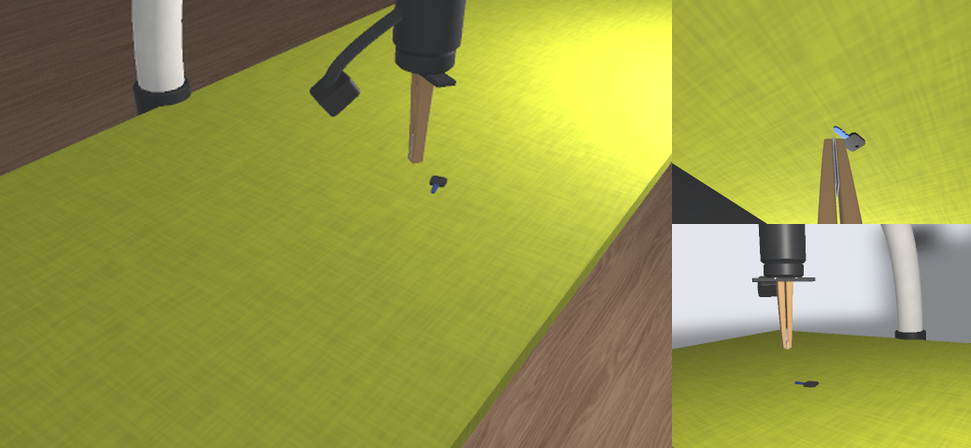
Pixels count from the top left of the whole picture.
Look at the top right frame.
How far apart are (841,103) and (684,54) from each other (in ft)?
0.458

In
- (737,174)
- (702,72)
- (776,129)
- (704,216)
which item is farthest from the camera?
(704,216)

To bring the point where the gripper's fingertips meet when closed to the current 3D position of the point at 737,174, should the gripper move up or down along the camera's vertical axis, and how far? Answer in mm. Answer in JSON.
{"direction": "down", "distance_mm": 59}

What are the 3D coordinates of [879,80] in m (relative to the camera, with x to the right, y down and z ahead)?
(0.050, -0.027, 0.168)

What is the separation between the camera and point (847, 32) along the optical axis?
14.5 cm

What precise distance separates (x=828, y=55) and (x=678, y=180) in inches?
22.54

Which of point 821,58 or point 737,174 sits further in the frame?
point 737,174

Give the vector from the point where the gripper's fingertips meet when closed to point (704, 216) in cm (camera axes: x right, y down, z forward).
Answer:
(-33.2, 26.5, 39.7)

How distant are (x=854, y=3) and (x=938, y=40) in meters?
0.070

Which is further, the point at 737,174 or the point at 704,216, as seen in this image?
the point at 704,216

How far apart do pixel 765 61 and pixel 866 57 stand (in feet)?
0.272

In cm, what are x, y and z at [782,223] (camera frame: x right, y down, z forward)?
(-6.7, 19.2, 33.4)

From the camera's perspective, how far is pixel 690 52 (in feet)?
0.519

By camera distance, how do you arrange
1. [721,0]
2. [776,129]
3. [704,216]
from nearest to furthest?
[721,0] < [776,129] < [704,216]

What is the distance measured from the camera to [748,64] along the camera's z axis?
163mm

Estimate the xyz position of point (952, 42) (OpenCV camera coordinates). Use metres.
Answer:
(0.099, -0.053, 0.147)

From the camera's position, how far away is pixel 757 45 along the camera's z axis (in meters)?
0.153

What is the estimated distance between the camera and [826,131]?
0.673ft

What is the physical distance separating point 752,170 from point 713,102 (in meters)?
0.105

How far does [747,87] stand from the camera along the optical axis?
17.6 centimetres

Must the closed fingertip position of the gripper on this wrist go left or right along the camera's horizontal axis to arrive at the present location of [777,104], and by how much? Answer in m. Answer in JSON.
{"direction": "left", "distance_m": 0.051}

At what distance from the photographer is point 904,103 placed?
181 mm

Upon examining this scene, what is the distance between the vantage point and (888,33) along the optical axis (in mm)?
145

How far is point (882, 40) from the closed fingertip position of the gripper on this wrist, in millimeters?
87

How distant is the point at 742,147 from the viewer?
8.78 inches
